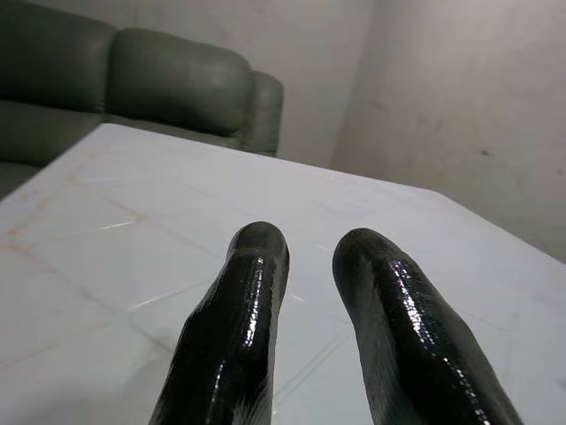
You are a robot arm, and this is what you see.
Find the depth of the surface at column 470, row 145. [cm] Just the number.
99.1
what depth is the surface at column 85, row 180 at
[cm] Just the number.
41.4
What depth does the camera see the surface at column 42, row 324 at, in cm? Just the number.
20.6
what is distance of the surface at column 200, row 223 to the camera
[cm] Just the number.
38.3
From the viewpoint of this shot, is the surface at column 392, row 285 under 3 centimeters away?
Nope.
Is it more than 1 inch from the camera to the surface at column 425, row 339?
Yep.
